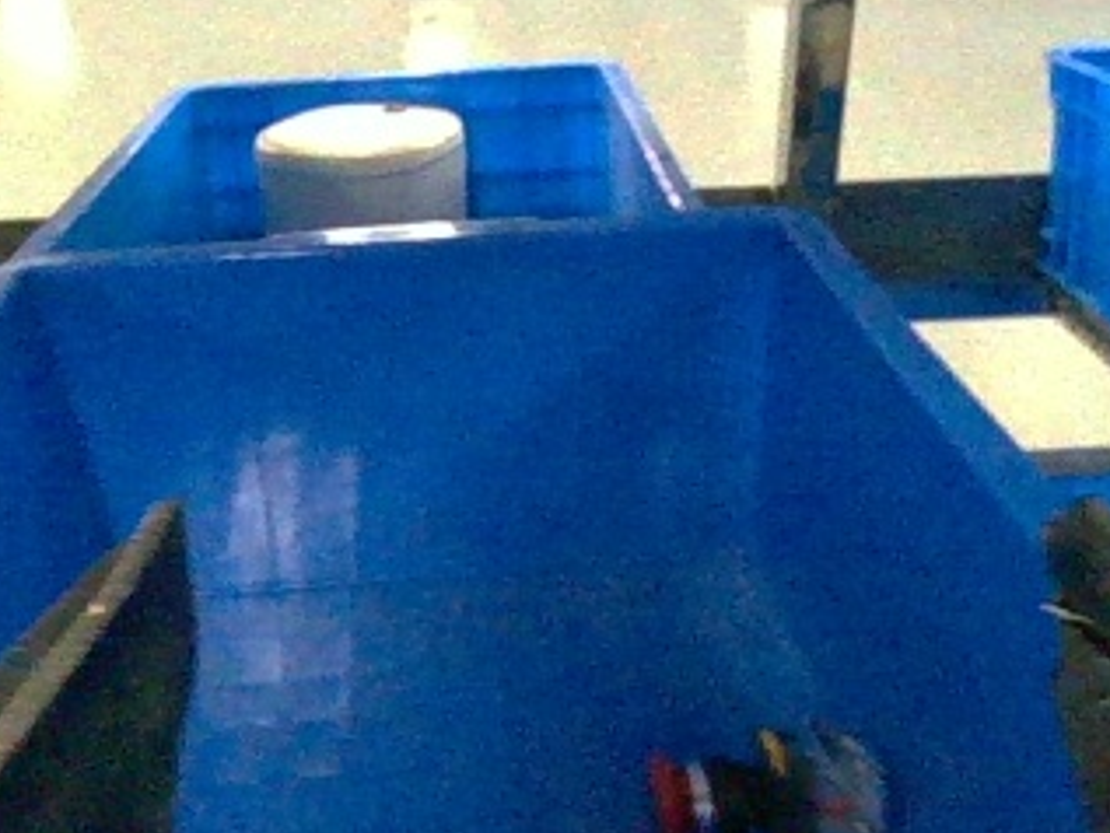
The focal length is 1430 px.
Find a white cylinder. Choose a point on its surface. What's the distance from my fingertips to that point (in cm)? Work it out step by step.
Where the fingertips would meet: pixel (604, 598), depth ≈ 10.0 cm
White cylinder: pixel (362, 162), depth ≈ 92.1 cm
Ahead = object depth − fingertip depth = 92.1 − 10.0 = 82.1 cm
Right of the fingertips ≈ -8.5 cm
Down from the fingertips ≈ -9.8 cm
Straight-line distance = √(ahead² + right² + down²) = √(82.1² + (-8.5)² + (-9.8)²) = 83.1 cm
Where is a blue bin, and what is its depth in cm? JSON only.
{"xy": [383, 456], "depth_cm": 64.8}
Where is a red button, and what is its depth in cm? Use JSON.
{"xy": [768, 796], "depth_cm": 50.3}
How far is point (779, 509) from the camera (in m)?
0.623
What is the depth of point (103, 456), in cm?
63.9
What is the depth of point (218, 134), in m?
1.030
